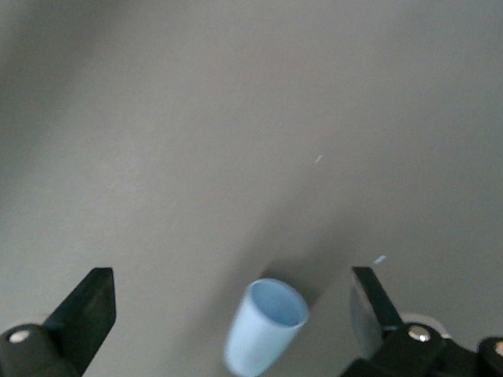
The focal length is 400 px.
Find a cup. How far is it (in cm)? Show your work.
Pixel: (272, 312)
Edges: (228, 368), (290, 286)
Size in the image = √((290 − 228)² + (368 − 286)²) = 103 px
True size ≈ 13.9 cm
Depth = focal length × true size / size in the image = 400 × 13.9 / 103 = 54.0 cm
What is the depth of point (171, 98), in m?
0.491
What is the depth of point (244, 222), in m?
0.516
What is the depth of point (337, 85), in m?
0.473
